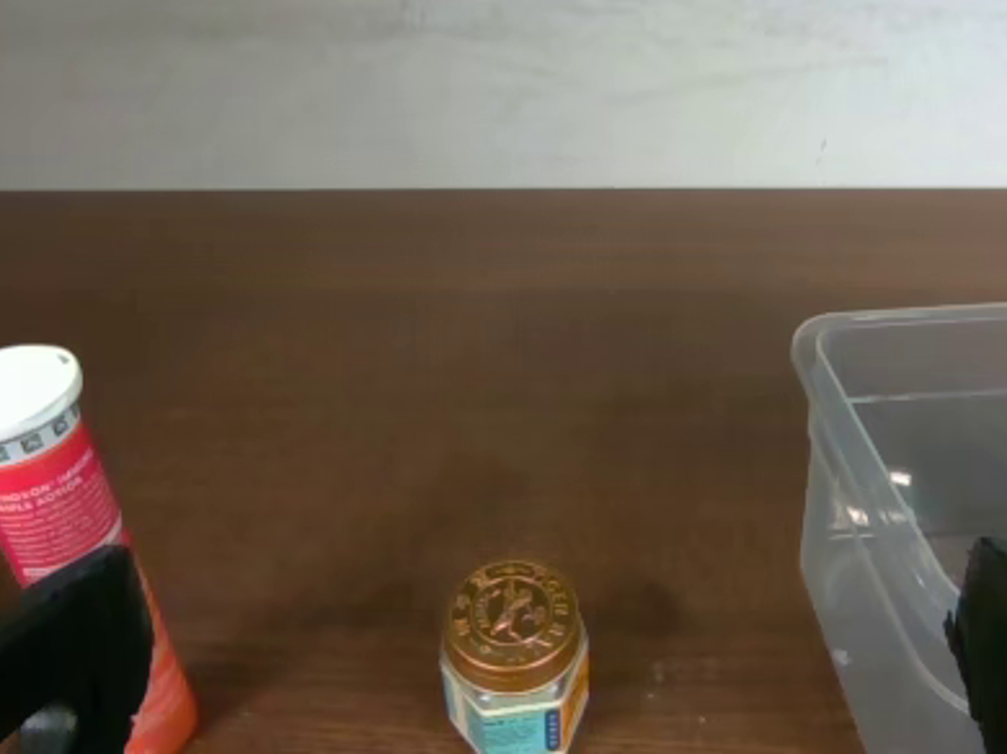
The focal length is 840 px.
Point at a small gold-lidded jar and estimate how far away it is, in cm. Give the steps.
Location: (515, 633)
Endpoints: (442, 657), (587, 657)
Size in the image = 587 - 442 = 145 px
Actual size ≈ 4.2 cm
Distance = focal length × actual size / size in the image = 840 × 4.2 / 145 = 24.3 cm
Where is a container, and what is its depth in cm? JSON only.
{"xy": [1003, 414], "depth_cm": 31.3}
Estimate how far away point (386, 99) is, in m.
0.628
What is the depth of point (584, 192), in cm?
64.0
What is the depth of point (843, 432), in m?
0.227
